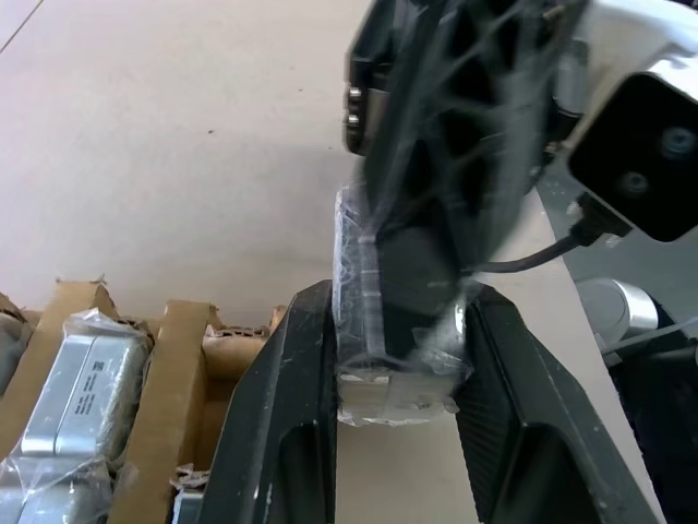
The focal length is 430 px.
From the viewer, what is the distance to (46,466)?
0.401ft

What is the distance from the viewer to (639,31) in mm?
101

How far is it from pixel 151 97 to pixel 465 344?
29.0cm

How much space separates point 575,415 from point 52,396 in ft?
0.48

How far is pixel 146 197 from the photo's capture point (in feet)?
0.79

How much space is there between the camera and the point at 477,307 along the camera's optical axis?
7.5 centimetres

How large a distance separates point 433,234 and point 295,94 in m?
0.28

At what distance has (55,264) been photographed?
207mm

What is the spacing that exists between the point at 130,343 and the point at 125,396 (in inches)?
0.71

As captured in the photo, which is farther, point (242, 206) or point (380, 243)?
point (242, 206)

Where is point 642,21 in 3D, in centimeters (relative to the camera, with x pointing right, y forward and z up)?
(7.0, 10.1, 5.8)

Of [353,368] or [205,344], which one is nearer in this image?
[353,368]

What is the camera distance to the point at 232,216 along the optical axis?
0.24m

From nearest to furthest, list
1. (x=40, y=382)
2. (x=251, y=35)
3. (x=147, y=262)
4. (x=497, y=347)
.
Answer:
(x=497, y=347) → (x=40, y=382) → (x=147, y=262) → (x=251, y=35)

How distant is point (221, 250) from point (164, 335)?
0.249 ft

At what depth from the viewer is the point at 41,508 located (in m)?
0.12

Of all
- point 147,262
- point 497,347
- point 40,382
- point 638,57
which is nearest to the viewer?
point 497,347

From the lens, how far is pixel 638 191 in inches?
4.74

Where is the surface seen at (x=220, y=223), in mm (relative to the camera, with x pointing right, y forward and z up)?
(-72, 241, 23)

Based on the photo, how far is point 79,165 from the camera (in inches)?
9.56

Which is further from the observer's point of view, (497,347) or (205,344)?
(205,344)

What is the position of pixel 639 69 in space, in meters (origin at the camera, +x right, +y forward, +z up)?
(0.072, 0.105, 0.048)
